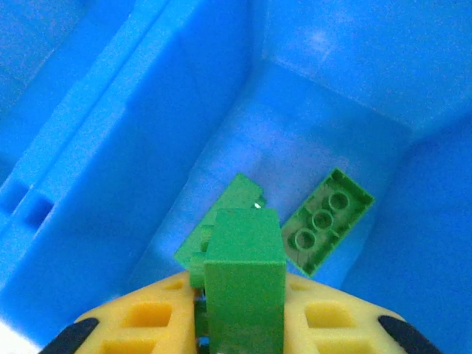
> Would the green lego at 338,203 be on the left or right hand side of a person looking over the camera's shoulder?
right
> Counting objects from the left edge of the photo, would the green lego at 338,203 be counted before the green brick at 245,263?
no
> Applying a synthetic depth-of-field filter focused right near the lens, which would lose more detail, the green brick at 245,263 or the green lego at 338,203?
the green lego
